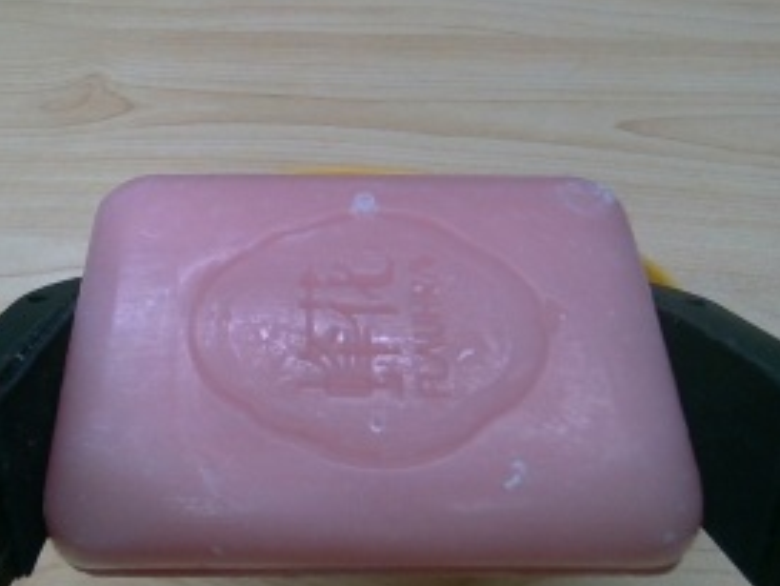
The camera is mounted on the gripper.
The pink soap length? Round it. Write numbers in words.
Seven centimetres

What depth would a depth sensor at the camera report for the pink soap? Round it. Write numbers in words.
Seven centimetres

What's the pink soap's width? Round it. Write numbers in words.
Five centimetres

